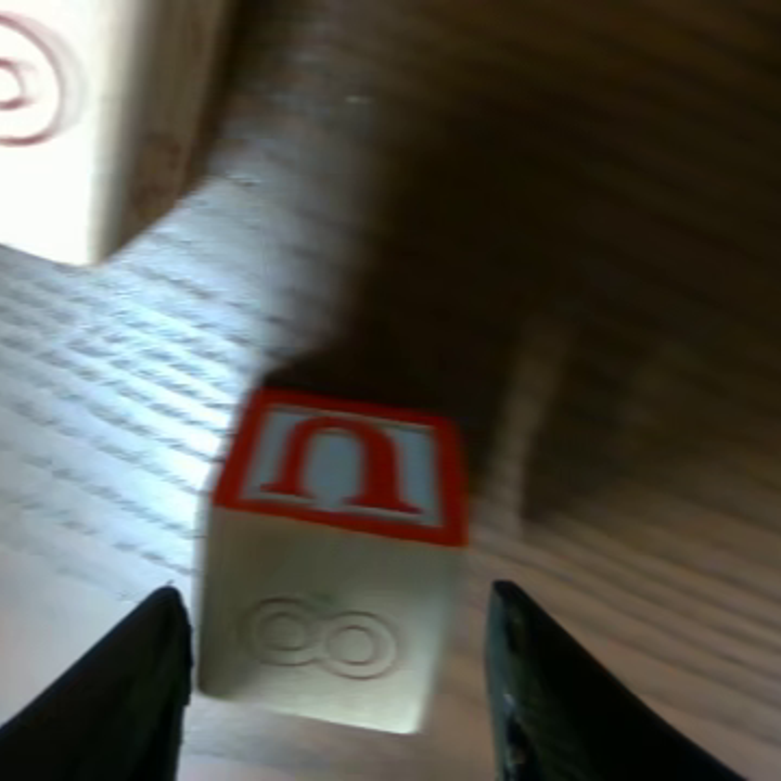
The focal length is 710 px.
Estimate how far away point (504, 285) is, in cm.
9.2
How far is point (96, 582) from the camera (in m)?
0.124
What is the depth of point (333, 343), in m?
0.099
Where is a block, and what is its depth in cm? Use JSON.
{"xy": [337, 534], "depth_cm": 7.5}
